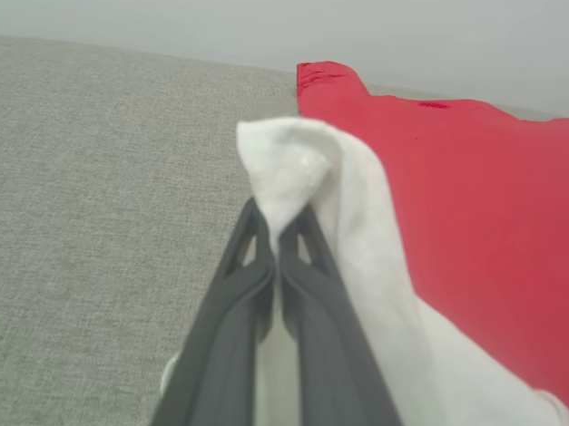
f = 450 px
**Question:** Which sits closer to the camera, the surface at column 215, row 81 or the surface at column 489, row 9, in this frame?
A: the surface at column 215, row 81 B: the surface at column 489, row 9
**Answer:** A: the surface at column 215, row 81

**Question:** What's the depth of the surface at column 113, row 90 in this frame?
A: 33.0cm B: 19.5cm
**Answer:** A: 33.0cm

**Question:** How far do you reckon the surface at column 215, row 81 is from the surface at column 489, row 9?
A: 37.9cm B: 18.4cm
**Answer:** A: 37.9cm

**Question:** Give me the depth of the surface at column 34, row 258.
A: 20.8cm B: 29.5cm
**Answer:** A: 20.8cm

